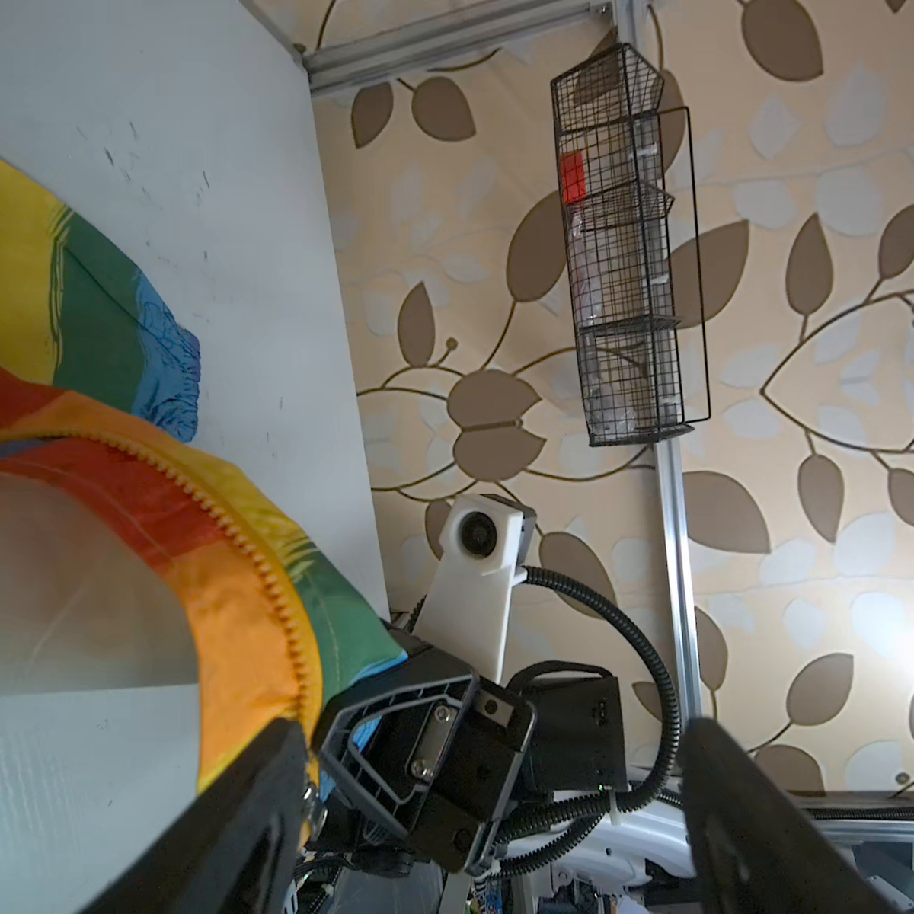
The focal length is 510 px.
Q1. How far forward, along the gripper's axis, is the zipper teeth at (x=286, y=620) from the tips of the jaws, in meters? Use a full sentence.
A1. To be level with the zipper teeth at (x=286, y=620), the gripper must still advance 0.053 m.

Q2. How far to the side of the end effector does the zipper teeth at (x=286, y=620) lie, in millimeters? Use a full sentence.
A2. Laterally, the zipper teeth at (x=286, y=620) lies away from the gripper tips by 60 mm left.

